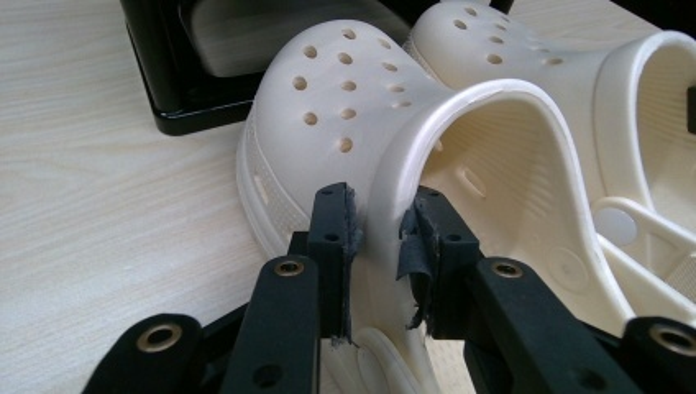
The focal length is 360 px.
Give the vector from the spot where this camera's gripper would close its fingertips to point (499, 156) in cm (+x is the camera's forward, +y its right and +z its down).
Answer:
(3.1, 5.2, -2.4)

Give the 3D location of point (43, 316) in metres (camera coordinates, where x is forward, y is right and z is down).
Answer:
(0.144, -0.124, 0.048)

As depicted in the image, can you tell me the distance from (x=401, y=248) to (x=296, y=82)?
11.6 centimetres

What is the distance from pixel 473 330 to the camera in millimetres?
74

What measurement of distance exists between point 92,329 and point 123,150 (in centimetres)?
10.0

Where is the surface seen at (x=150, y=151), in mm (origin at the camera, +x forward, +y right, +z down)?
(201, -112, -26)

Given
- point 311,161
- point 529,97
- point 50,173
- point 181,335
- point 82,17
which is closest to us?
point 181,335

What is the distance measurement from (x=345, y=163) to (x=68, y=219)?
0.143 meters

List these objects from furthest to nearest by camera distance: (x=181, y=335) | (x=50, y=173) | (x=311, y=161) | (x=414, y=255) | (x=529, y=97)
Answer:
(x=50, y=173), (x=311, y=161), (x=529, y=97), (x=414, y=255), (x=181, y=335)

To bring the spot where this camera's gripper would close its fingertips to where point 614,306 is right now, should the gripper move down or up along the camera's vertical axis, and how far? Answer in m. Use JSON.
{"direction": "down", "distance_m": 0.026}

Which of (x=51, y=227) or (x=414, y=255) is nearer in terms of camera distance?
(x=414, y=255)

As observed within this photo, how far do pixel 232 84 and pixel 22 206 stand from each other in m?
0.124

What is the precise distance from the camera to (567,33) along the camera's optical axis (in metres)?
0.364

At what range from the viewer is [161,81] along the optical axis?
18.9 centimetres

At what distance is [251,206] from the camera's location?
17.0 centimetres

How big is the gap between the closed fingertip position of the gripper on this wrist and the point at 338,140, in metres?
0.041

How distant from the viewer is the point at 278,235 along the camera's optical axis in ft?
0.483

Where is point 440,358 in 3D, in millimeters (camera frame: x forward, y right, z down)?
(150, 39, 68)

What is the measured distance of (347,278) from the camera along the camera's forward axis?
0.262 feet

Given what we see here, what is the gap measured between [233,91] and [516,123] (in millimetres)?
166

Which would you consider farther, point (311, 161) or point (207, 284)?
point (207, 284)

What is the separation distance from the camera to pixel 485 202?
16.6 centimetres

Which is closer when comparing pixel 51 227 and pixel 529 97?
pixel 529 97

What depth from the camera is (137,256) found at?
0.538 feet

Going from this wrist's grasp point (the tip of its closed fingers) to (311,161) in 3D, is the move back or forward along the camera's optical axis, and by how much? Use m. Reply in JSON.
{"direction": "forward", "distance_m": 0.026}

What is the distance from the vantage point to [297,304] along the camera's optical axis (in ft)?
0.203

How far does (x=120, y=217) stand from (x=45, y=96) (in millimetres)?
111
